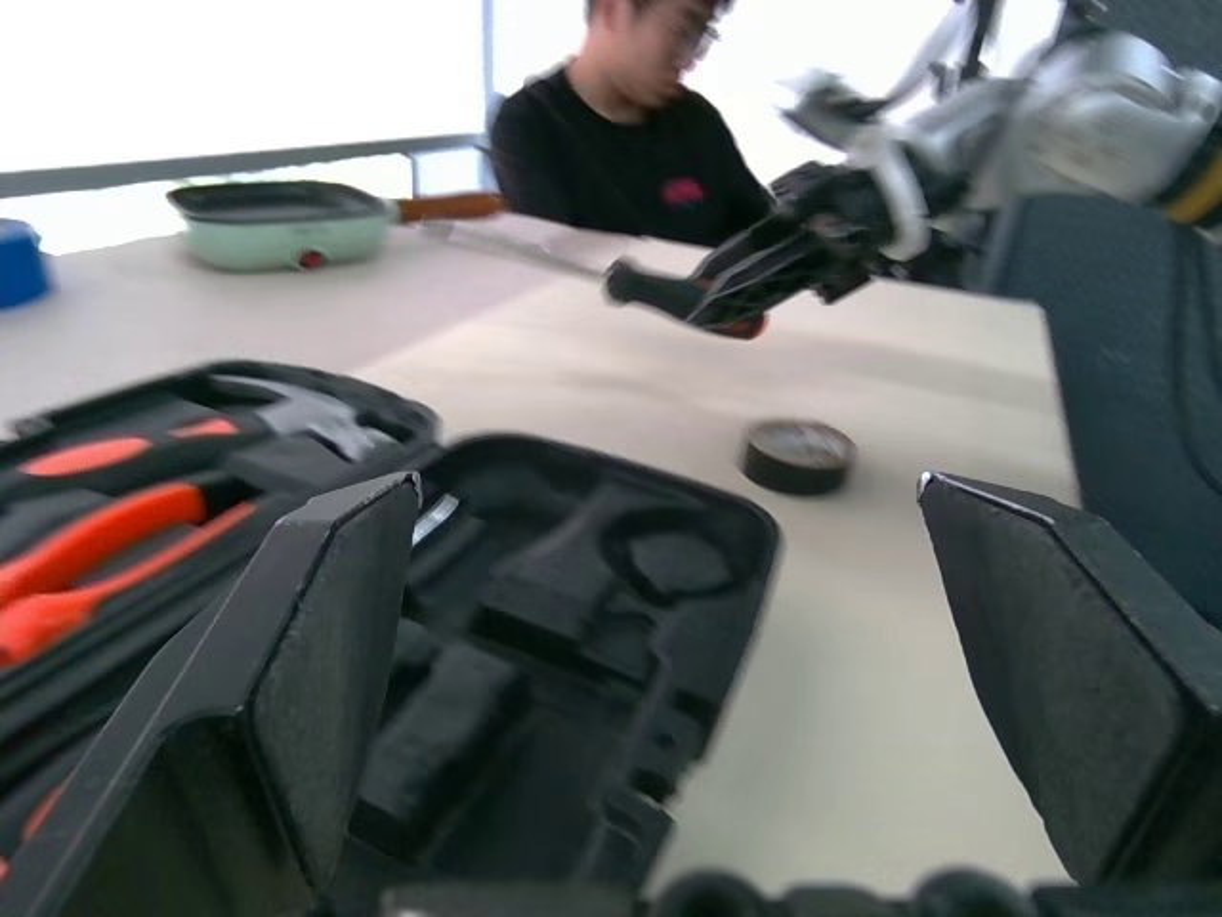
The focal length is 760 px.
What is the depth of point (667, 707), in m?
0.190
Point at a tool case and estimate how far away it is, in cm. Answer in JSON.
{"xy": [583, 591], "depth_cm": 23.5}
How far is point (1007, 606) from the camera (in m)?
0.082
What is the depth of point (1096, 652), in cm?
6.8
